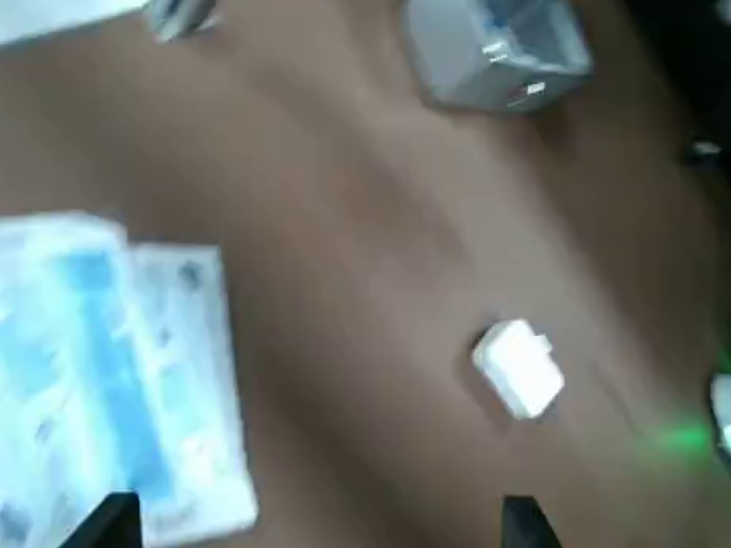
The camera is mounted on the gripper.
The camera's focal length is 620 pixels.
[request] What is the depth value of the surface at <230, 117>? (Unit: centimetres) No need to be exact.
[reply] approx. 65 centimetres
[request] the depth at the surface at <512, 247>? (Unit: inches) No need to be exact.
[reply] approx. 35 inches
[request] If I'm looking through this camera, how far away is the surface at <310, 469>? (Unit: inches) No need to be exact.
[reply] approx. 22 inches
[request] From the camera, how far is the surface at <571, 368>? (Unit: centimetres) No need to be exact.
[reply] approx. 87 centimetres
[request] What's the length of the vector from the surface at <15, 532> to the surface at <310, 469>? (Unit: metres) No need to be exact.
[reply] approx. 0.25 metres
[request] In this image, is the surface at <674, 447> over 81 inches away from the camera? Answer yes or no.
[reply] no
